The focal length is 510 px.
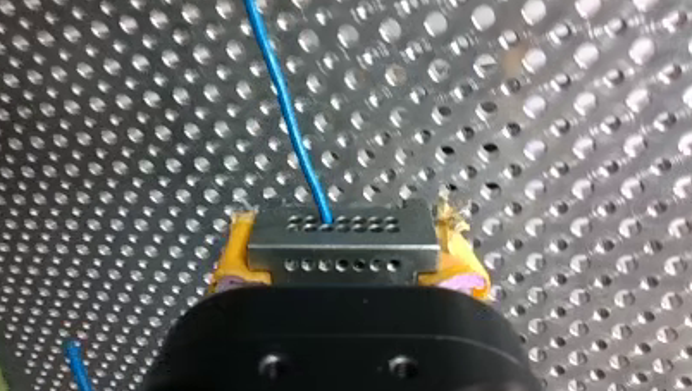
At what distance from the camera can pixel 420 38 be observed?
0.232 metres

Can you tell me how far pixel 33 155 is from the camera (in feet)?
1.123

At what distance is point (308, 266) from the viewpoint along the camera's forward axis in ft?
0.408

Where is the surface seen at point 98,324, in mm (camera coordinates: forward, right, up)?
(398, -191, -100)

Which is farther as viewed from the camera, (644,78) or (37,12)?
(37,12)

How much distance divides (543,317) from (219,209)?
0.193 m

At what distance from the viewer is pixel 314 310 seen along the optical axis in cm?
8.4

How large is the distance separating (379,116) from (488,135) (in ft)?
0.171

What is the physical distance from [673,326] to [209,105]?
0.263 metres

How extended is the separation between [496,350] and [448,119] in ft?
0.585

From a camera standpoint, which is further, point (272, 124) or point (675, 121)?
point (272, 124)

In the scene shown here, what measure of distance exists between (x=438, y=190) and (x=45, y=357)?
384 millimetres

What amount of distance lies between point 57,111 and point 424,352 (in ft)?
1.026

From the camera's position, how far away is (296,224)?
5.11 inches

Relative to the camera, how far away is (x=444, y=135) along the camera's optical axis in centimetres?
24.7

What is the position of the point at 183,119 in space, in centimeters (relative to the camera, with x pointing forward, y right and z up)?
(29.0, -9.2, 4.3)

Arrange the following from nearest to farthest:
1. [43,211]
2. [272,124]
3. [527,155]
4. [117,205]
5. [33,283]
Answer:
[527,155] < [272,124] < [117,205] < [43,211] < [33,283]

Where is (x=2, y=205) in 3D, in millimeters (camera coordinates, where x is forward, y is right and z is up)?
(370, -248, -7)

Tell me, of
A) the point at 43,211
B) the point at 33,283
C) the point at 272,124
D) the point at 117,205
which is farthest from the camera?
the point at 33,283

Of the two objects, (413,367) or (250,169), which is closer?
(413,367)

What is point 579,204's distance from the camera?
242mm

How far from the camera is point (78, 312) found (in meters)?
0.399

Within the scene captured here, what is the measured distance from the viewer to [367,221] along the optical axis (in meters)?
0.129
